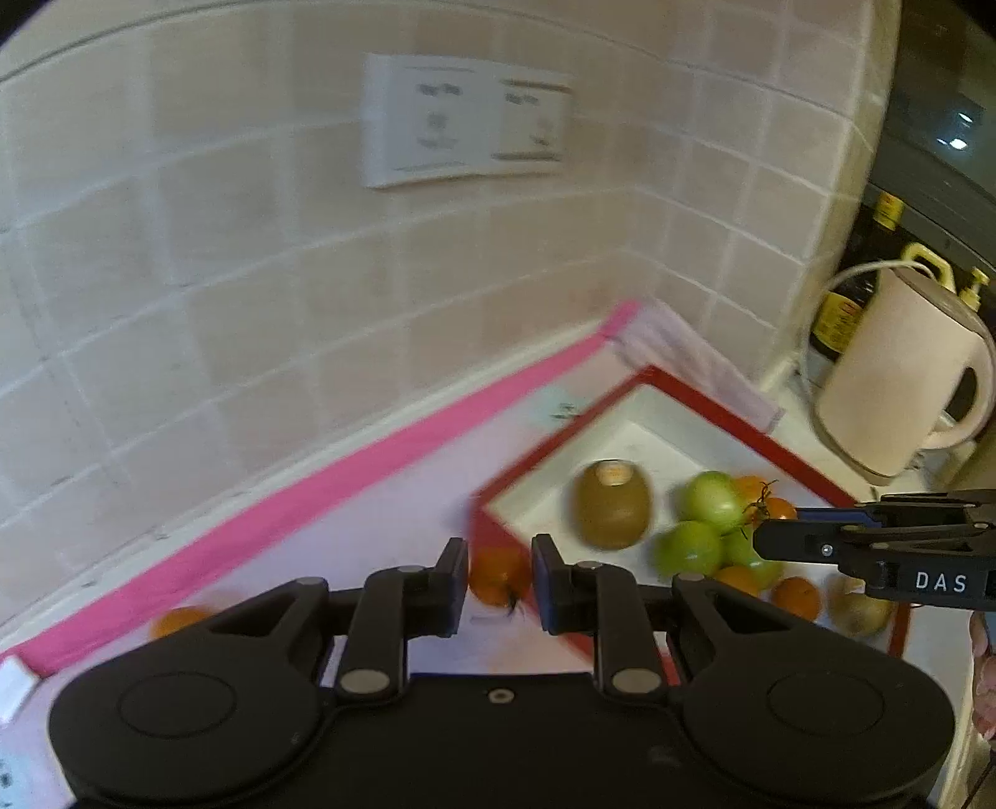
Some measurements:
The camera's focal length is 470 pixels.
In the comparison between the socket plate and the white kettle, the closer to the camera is the socket plate.
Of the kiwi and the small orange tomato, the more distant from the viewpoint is the kiwi.
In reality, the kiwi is six centimetres wide.
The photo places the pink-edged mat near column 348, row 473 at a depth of thirty-three centimetres.
